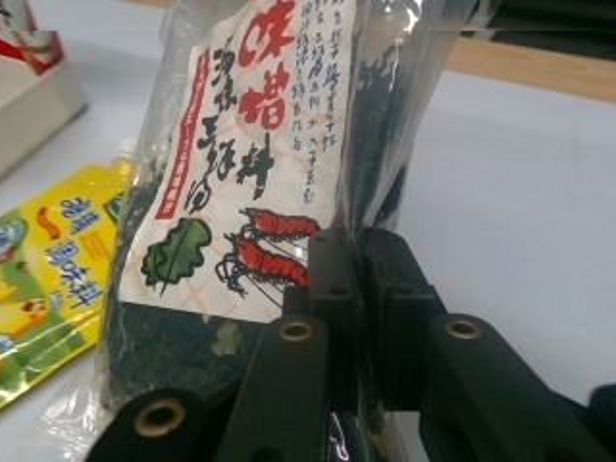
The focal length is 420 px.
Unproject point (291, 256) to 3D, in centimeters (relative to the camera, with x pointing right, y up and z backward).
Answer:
(-0.5, -0.7, -11.8)

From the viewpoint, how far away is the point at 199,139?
16.9 centimetres

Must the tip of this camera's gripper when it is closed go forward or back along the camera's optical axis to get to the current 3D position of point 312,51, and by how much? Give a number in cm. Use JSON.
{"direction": "forward", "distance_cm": 3.9}

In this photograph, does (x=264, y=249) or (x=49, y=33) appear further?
(x=49, y=33)

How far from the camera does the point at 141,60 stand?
448 millimetres

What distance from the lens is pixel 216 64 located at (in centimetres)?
17.8

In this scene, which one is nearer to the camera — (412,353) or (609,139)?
(412,353)

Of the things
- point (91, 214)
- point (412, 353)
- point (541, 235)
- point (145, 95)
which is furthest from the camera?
point (145, 95)

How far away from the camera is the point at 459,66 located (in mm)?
400

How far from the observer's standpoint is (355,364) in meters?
0.082

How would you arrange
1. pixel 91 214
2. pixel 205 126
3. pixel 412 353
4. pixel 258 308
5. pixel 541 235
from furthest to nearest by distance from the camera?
pixel 91 214 → pixel 541 235 → pixel 205 126 → pixel 258 308 → pixel 412 353

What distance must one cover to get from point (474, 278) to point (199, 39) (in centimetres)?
20.0

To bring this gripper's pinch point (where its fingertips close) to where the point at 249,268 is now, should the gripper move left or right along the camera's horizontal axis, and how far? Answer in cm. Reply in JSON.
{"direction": "left", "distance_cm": 2.9}

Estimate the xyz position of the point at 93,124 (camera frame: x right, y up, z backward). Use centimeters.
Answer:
(-19.8, 9.9, -39.0)

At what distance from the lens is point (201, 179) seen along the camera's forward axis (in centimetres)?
16.0

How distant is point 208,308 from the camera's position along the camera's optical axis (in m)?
0.126

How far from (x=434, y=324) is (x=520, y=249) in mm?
218

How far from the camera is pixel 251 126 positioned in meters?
0.154

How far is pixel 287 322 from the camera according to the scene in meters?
0.073

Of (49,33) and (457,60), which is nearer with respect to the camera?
(49,33)

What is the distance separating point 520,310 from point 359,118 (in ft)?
0.556

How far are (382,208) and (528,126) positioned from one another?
0.863ft

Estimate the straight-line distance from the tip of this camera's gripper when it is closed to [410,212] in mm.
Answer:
185

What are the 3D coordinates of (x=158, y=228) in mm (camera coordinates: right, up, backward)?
(-58, 1, -164)

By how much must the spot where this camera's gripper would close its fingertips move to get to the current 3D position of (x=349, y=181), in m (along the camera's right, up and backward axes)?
(0.001, 0.021, -0.009)

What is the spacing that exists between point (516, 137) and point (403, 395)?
11.62 inches

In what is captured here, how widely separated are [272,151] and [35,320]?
202mm
